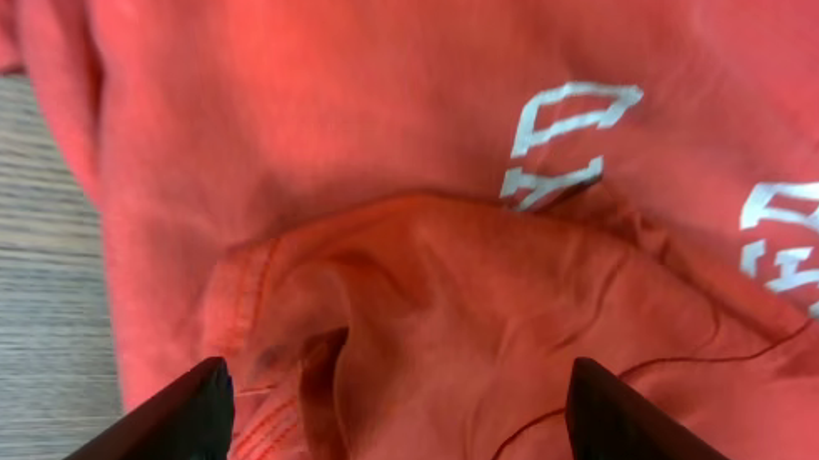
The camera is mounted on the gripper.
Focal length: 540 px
Only counting the approach direction, the red cloth located at x=416, y=310 is forward of the fingertip plane by 2.3 inches.
